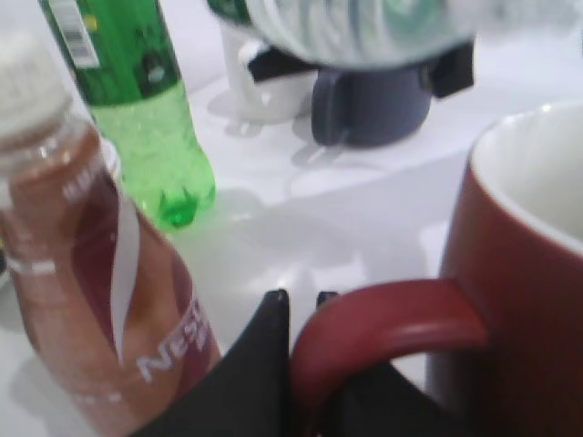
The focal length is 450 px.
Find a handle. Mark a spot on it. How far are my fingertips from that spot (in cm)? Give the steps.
Where the fingertips would meet: pixel (301, 335), depth ≈ 12.0 cm
Handle: pixel (369, 327), depth ≈ 7.1 cm
Ahead = object depth − fingertip depth = 7.1 − 12.0 = -4.9 cm
Right of the fingertips ≈ 0.9 cm
Down from the fingertips ≈ -1.6 cm
Total distance = √(ahead² + right² + down²) = √((-4.9)² + 0.9² + (-1.6)²) = 5.2 cm
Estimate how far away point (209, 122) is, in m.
0.455
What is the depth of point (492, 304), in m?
0.066
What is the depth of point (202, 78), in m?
0.558
